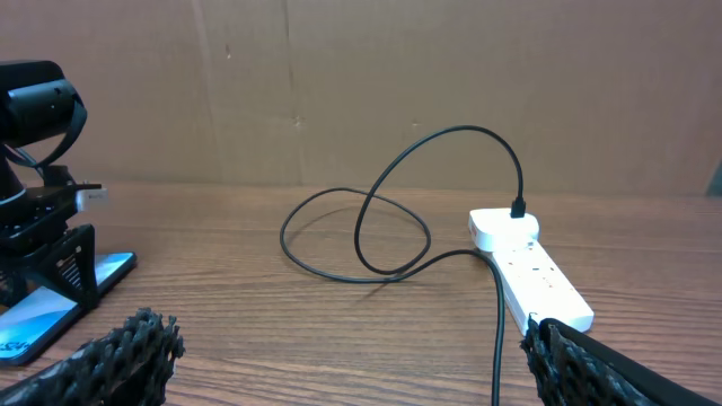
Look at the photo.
Query: Between point 590,197 and point 150,173, how much farther out is the latter, in centimeters? Leave out the unit.
Result: 10.9
Query: Camera-to-point 107,220 range, in centimeters? Leave out the unit.
Result: 55.8
Query: Depth reading at point 679,81, in centimeters? Leave out the unit.
Result: 51.4
Query: Is point 385,64 in excess of 20 centimetres from the lens?
Result: Yes.
Query: Checking: how far is point 150,173 from point 679,81, in centimeters? Leave out the unit.
Result: 86.8
